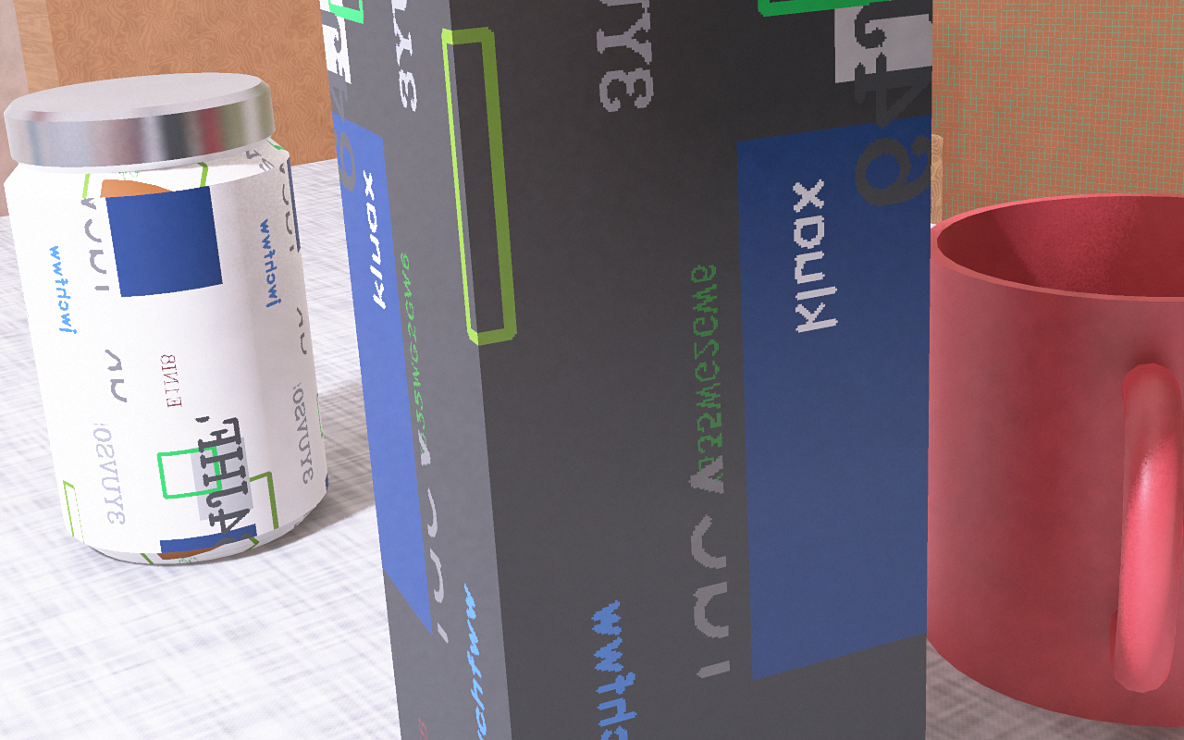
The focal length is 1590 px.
If you measured straight from the point at 840,447 to the mug at 1060,453 with a ruler, what would you get? Answer in cm. Number only.
8.4
If I'm looking through this camera, how far away is the jar at 167,313? Answer in cm. Number only.
39.1
What depth would a depth sensor at the camera report for the mug at 1060,453? Answer in cm. Number only.
30.6
I want the one farther from the camera, the point at 782,739 or the point at 579,200.
point at 782,739
Need the camera-distance difference: the point at 1037,138 minus the point at 369,357. Answer in cm. Number only.
286.0
Estimate the real-world distance between the point at 1037,138 and the point at 1140,293. Answer in cm. Number only.
289.1
Is distance camera to the point at 1140,293 smaller than 20 centimeters? Reply YES or NO.
NO.
please estimate depth for the point at 616,381
Answer in cm. Number only.
22.2
